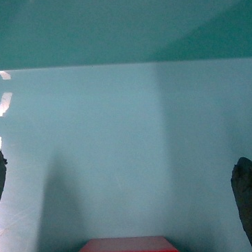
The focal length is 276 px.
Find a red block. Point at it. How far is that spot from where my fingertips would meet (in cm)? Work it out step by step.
Where the fingertips would meet: pixel (118, 162), depth ≈ 10.1 cm
Red block: pixel (126, 246), depth ≈ 9.1 cm
Ahead = object depth - fingertip depth = 9.1 - 10.1 = -1.0 cm
Right of the fingertips ≈ 0.2 cm
Down from the fingertips ≈ 2.6 cm
Straight-line distance = √(ahead² + right² + down²) = √((-1.0)² + 0.2² + 2.6²) = 2.8 cm
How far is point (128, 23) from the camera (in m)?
0.110
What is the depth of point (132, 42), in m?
0.122
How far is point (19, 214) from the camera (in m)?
0.118
